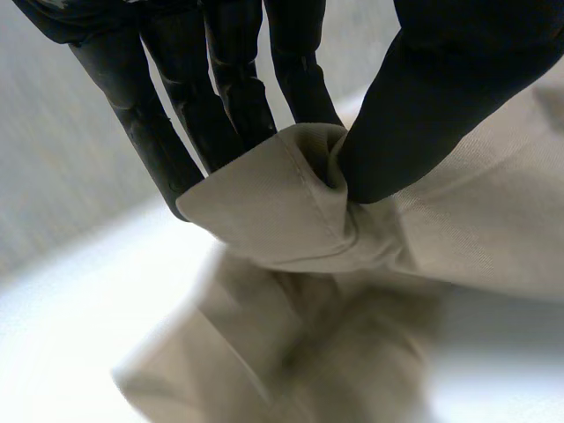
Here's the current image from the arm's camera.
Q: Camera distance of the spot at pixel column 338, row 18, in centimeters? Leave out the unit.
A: 77.3
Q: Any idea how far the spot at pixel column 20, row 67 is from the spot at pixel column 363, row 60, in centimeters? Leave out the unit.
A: 68.7
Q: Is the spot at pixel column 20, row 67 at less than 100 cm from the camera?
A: yes
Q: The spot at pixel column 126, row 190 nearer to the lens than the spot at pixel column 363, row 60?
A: yes
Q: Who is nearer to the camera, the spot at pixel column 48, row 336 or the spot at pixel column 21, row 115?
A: spot at pixel column 48, row 336
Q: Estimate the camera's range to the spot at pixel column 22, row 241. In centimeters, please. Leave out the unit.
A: 61.8
